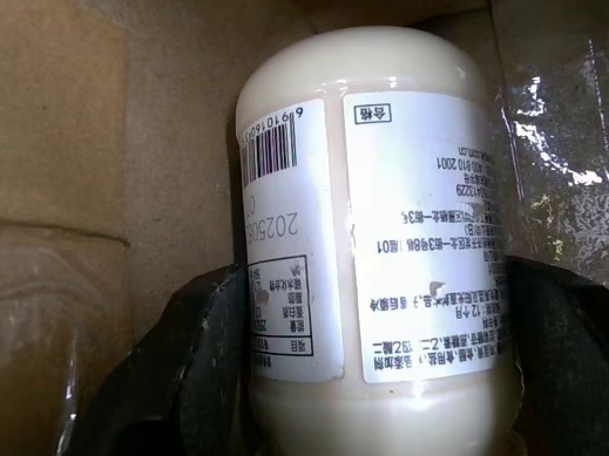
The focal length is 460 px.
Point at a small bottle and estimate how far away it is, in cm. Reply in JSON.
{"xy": [386, 382], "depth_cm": 7.7}
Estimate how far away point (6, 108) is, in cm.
7.3
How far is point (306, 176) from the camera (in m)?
0.085
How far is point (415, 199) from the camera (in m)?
0.083
